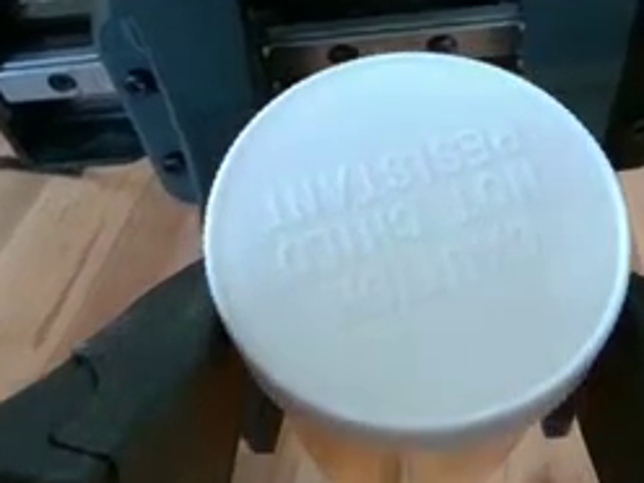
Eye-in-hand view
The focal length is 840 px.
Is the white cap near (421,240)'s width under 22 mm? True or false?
false
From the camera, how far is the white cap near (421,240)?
about 8.8 cm
